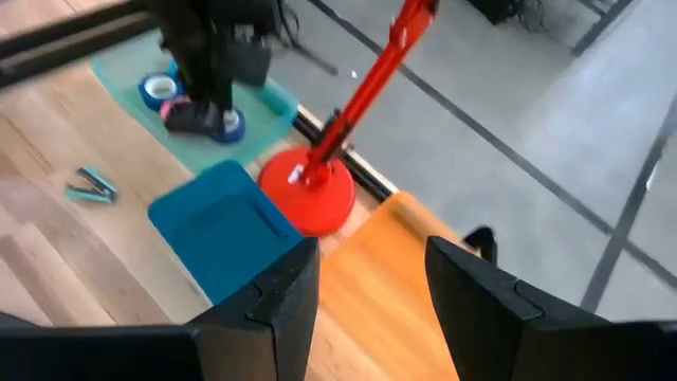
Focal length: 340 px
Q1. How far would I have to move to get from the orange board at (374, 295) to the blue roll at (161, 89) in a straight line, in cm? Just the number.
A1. 45.8

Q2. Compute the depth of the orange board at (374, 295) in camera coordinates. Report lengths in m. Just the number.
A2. 0.472

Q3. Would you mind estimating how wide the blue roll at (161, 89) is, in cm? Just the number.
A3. 5.7

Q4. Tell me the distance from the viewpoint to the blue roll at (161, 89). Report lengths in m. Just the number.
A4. 0.541

